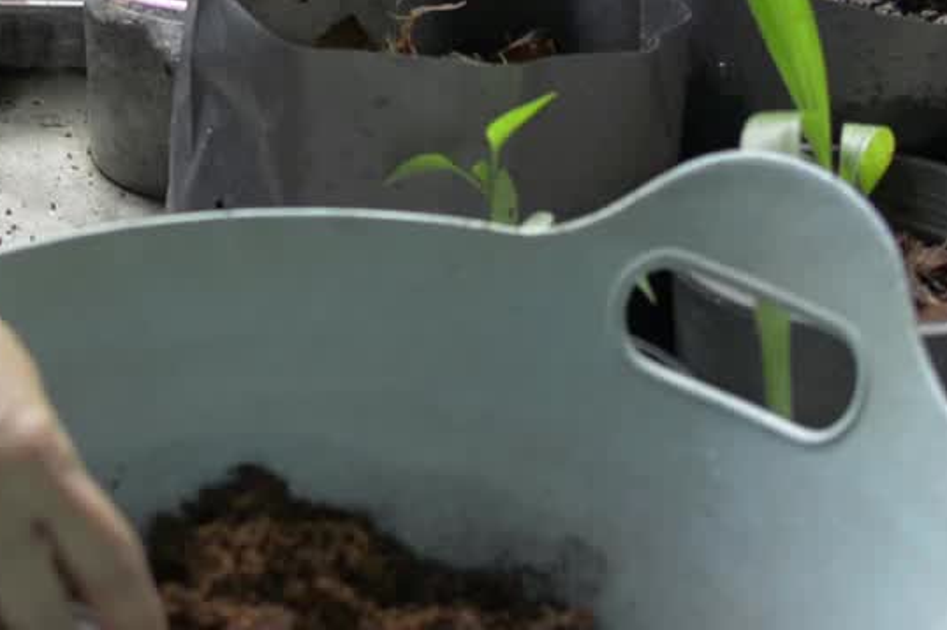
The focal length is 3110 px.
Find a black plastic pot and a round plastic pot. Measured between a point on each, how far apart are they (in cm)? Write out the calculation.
Black plastic pot: at (432, 94), depth ≈ 144.4 cm
Round plastic pot: at (852, 37), depth ≈ 149.8 cm
Gap across the image ≈ 21.1 cm
Depth gap = 149.8 − 144.4 = 5.4 cm
Total distance = √(gap across the image² + depth gap²) = √(21.1² + 5.4²) = 21.8 cm
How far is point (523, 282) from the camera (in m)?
1.27
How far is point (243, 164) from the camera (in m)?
1.50
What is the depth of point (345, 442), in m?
1.31
